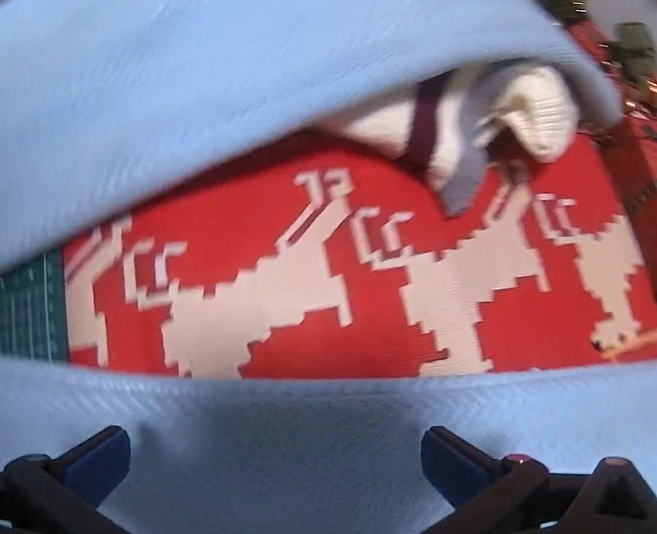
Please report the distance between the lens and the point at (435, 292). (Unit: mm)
245 millimeters from the camera.
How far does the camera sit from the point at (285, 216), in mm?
Roughly 249 millimeters.
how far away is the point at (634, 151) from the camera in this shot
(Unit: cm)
Roughly 82.2 centimeters from the viewpoint.
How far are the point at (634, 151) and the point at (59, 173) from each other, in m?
~1.051 meters
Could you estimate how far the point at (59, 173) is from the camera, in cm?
About 23.4 centimeters.
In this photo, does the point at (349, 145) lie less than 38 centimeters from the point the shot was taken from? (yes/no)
yes
